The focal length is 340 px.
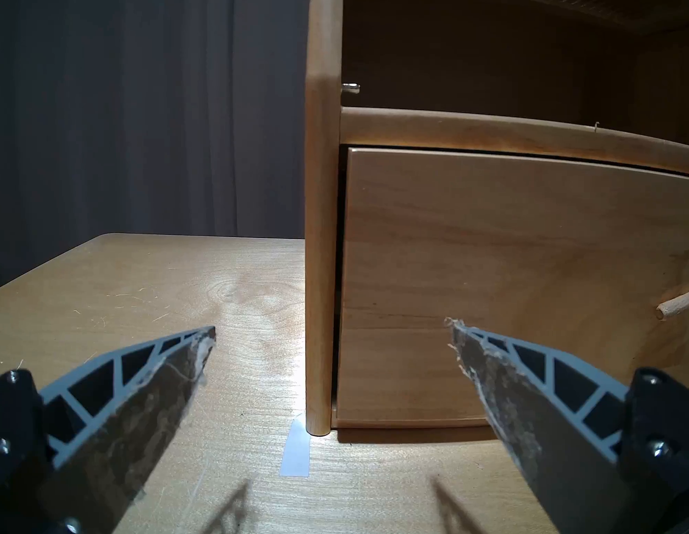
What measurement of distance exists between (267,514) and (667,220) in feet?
0.78

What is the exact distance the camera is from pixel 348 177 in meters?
0.13

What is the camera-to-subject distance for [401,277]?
0.15 m

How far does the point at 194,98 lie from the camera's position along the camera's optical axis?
0.86m

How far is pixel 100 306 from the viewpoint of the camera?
0.30 metres

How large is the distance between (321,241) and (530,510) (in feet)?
0.54

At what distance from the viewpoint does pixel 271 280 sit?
37.9cm

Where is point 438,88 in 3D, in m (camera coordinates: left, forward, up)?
(-0.129, 0.429, 0.242)

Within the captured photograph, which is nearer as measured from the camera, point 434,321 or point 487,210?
point 487,210

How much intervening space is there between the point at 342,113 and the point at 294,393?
17.6 cm

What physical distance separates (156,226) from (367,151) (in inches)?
40.89

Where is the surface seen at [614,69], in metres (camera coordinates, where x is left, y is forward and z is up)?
(-0.370, 0.373, 0.262)

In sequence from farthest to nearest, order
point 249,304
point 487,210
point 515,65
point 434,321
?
1. point 515,65
2. point 249,304
3. point 434,321
4. point 487,210

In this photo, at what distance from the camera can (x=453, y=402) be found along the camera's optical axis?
182 mm

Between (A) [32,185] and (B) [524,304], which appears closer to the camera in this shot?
(B) [524,304]

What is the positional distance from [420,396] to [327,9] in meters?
0.19

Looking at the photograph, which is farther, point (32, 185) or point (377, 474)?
point (32, 185)

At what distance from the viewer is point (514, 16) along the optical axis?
34.9 centimetres

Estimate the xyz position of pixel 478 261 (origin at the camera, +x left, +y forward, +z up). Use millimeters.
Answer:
(-60, 147, 2)

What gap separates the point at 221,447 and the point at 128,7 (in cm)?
115.9

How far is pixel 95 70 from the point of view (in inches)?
32.40

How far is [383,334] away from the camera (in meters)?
0.16

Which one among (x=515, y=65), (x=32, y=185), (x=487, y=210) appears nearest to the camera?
(x=487, y=210)
